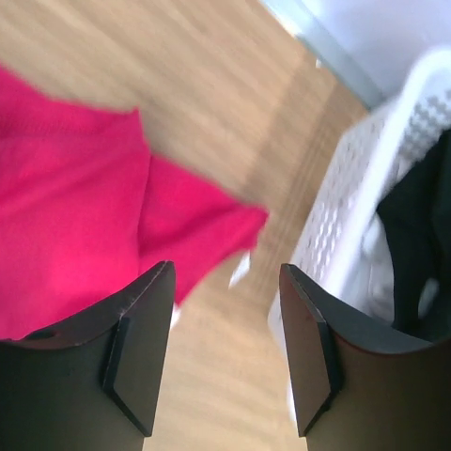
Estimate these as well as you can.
Prompt: Is the hand placed to the right of the pink cloth at (55, 206)? True or false?
Response: True

Prompt: Which way along the image's horizontal axis does the small white tag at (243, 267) need to go to meet the pink cloth at (55, 206)? Reply with left or right.
Response: Left

